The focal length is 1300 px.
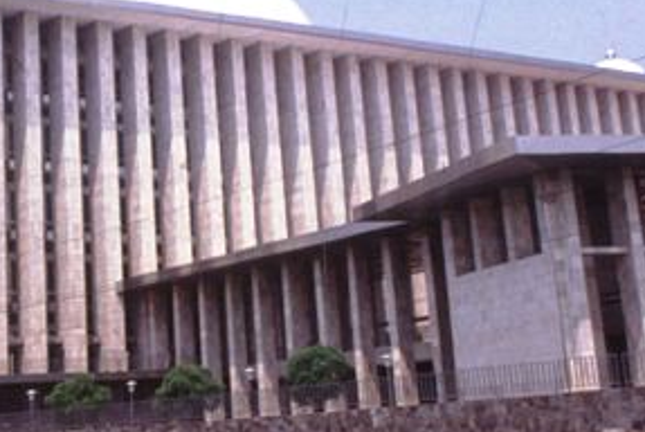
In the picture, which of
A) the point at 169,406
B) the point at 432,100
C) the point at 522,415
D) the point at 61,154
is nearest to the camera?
the point at 522,415

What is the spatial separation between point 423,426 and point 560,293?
17997 millimetres

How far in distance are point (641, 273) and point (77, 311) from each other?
29.0 metres

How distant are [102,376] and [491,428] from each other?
1576 inches

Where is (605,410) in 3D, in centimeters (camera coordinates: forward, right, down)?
(2291, 468, 321)

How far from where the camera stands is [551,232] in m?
42.4

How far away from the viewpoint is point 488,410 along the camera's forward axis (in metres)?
24.0

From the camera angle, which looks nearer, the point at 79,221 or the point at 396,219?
the point at 396,219

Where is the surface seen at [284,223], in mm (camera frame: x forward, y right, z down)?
(70626, -2098, 406)

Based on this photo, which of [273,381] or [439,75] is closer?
[273,381]

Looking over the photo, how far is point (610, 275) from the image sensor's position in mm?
49077

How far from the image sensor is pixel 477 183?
1751 inches

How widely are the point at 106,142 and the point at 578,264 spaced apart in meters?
30.3

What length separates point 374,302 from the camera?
60936 millimetres

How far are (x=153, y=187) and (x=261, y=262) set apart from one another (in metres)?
10.4

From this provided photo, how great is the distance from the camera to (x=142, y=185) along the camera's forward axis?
6560cm

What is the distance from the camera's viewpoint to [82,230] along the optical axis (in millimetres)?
64154

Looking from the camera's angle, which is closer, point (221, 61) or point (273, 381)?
point (273, 381)

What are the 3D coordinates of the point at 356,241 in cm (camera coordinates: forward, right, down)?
(5517, 135, 105)

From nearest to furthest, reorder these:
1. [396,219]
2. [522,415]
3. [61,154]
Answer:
[522,415], [396,219], [61,154]

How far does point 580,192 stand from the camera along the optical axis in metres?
47.4

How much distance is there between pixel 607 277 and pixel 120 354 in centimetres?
2575

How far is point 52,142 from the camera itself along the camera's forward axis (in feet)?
212
